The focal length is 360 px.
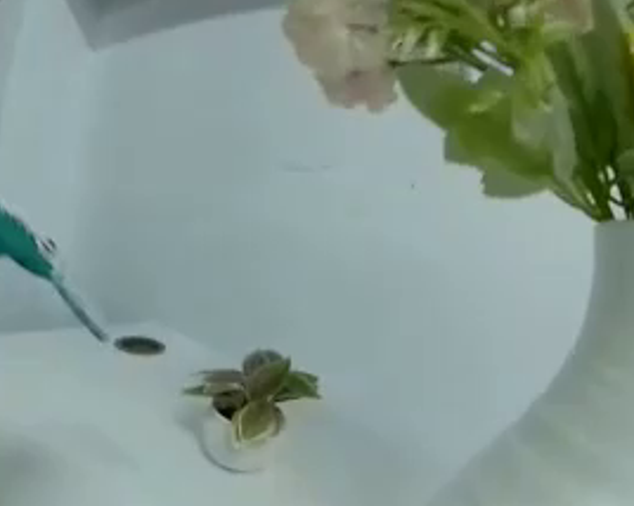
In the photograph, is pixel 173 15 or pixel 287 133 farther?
pixel 173 15

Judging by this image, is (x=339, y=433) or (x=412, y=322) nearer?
(x=339, y=433)

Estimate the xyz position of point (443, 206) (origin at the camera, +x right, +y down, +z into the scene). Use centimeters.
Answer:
(16.6, -6.3, 48.8)

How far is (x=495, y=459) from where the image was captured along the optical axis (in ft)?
0.396

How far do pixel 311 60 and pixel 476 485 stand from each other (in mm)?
166

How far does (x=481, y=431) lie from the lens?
44.6 cm

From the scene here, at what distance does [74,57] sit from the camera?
66.5 cm

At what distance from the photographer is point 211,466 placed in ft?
0.698

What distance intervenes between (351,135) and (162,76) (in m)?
0.393

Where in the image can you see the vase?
[611, 414]

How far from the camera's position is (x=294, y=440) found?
0.917ft

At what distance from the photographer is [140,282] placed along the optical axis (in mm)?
637

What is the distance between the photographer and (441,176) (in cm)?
49.0

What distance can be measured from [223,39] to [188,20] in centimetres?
10.6

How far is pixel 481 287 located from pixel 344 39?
1.380ft

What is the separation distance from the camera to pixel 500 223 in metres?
0.466

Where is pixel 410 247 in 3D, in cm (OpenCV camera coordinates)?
(12.6, -1.0, 49.8)

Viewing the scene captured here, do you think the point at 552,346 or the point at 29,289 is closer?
the point at 552,346
